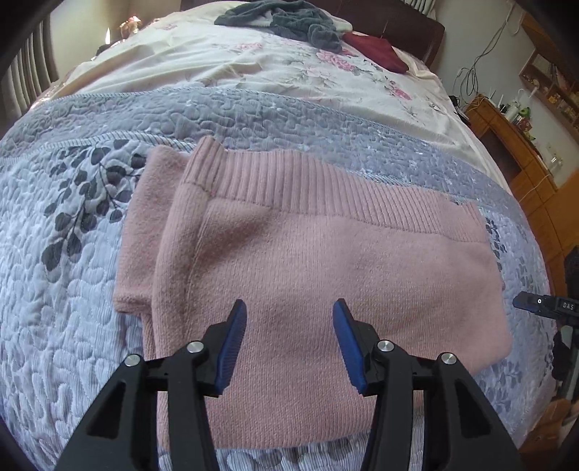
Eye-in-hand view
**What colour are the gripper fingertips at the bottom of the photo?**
Dark blue

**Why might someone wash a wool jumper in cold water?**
To stop it shrinking

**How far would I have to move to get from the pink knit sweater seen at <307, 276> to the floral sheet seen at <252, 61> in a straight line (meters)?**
0.493 m

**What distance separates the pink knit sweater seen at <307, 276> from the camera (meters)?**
0.173 m

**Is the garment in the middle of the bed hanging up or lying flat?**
It is lying flat on the bed.

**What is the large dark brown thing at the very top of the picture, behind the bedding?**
It looks like the headboard of the bed.

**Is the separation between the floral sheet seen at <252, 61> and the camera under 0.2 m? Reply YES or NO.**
NO

